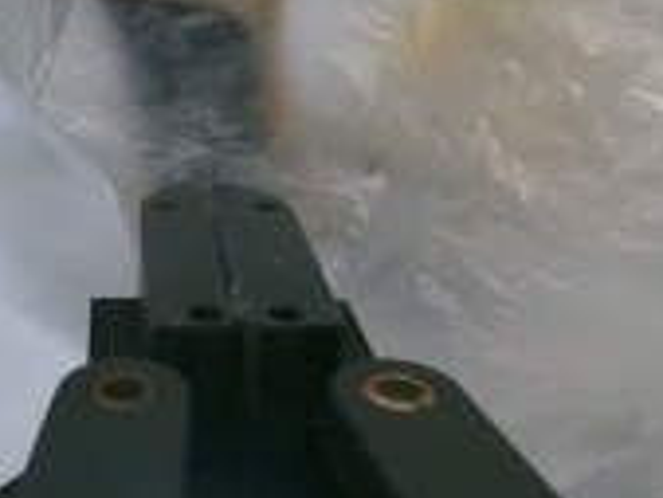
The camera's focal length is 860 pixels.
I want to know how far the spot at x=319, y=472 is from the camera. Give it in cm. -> 8.2
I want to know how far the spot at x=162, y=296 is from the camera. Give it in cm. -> 8.5
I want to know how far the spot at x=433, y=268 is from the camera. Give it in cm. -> 18.7
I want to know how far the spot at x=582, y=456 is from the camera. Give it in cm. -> 19.5
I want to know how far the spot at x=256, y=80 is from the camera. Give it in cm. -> 24.8
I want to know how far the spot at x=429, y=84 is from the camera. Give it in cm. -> 20.4
